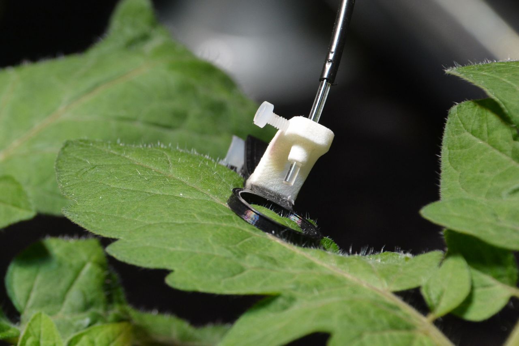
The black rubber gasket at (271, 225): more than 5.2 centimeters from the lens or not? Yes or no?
Yes.
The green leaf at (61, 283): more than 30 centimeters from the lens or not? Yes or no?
No.
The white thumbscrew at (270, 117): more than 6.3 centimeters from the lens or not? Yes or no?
Yes.
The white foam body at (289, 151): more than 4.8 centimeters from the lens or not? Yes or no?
Yes.
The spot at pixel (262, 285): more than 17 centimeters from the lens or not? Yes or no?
No.
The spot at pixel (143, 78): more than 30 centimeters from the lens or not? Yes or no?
No.
